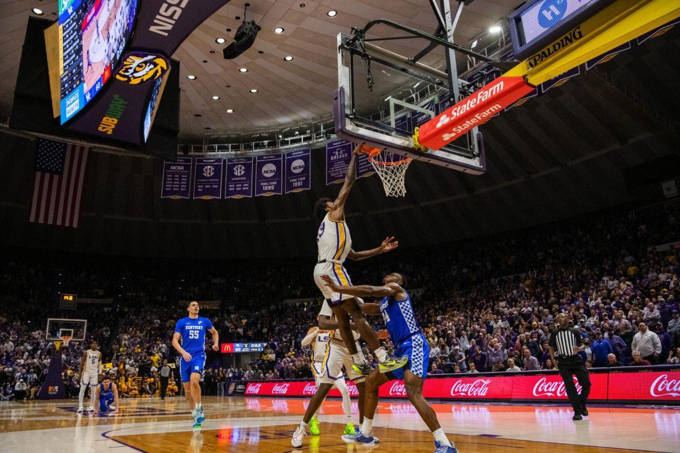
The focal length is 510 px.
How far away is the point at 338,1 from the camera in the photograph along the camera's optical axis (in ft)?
52.1

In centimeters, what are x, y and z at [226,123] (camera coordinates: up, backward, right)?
(489, -2419, -541)

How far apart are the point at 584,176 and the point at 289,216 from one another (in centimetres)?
1620

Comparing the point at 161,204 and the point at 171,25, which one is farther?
the point at 161,204

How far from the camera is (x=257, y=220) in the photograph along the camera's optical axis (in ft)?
102

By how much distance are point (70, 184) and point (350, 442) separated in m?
20.3

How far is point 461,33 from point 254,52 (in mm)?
7487

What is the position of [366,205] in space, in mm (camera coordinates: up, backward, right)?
(1224, -29266, 1517)

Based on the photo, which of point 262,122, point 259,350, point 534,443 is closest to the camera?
point 534,443

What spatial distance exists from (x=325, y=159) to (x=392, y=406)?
12937mm

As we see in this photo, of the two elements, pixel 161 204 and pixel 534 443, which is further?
pixel 161 204

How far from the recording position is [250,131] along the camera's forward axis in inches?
984

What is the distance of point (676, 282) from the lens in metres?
13.8

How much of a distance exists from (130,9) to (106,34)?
130cm

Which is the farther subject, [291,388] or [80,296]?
[80,296]

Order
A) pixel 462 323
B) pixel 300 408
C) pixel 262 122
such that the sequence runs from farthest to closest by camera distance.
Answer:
pixel 262 122
pixel 462 323
pixel 300 408

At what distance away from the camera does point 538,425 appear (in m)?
7.32

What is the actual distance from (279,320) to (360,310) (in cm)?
2533

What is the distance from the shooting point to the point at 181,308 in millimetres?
32938

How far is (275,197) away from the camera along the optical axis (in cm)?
3014

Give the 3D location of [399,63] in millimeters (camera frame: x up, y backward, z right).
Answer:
(2772, -8617, 1014)

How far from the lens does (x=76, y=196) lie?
860 inches

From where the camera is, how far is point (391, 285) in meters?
5.37
